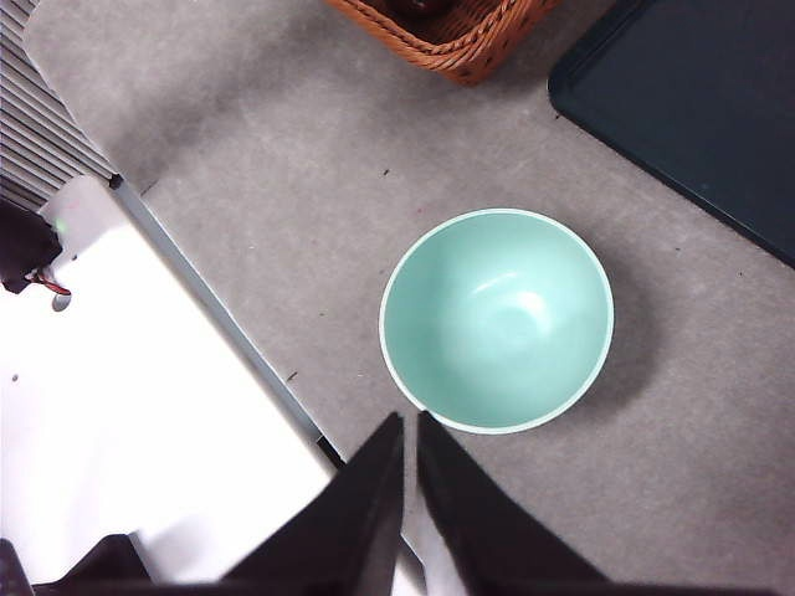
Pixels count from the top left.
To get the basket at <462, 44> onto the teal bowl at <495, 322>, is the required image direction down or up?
down
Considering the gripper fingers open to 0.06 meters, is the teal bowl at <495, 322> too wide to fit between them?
yes
